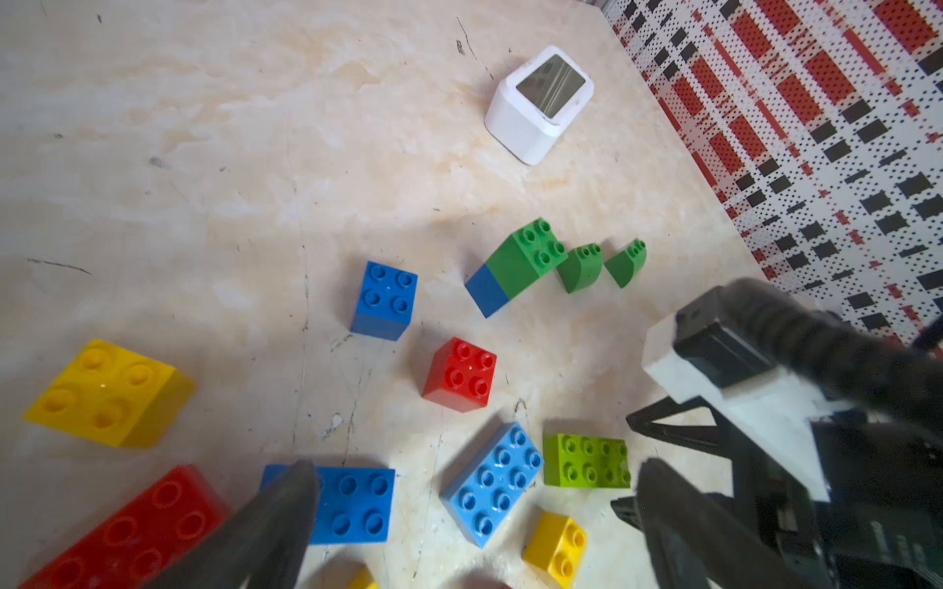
Where is the green brick located at 584,463 left-right relative to the gripper fingers, and how far? right by 7.7 centimeters
How far are the tips of the gripper jaws from the blue square brick located at 388,291? approx. 12.6 centimeters
Depth to the green brick located at 584,463, please. approx. 23.5 centimeters
